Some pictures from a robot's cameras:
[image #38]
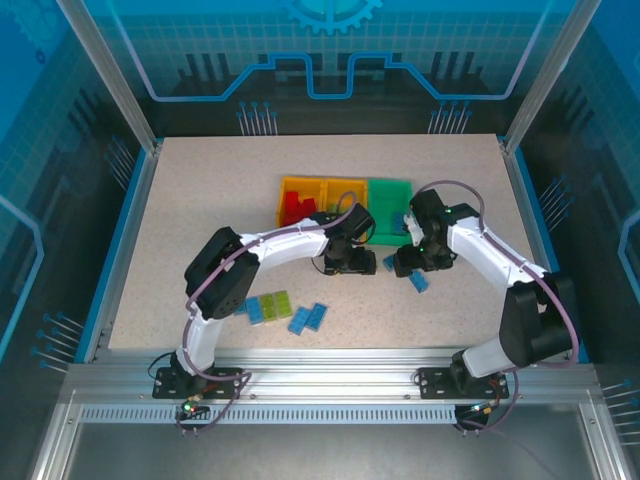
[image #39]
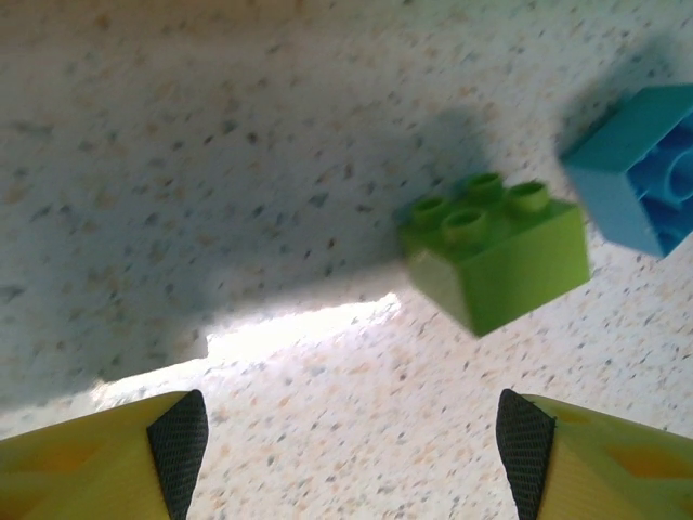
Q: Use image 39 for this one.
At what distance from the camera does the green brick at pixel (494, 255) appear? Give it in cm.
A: Roughly 8.6 cm.
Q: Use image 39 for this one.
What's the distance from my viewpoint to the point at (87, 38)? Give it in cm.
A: Somewhere near 8.0 cm.
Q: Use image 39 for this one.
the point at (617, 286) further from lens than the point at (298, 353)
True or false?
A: True.
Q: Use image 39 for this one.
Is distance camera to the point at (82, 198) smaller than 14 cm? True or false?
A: True.
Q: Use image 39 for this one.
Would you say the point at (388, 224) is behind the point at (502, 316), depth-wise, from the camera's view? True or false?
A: True.
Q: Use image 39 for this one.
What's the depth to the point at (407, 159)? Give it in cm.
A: Close to 10.7 cm.
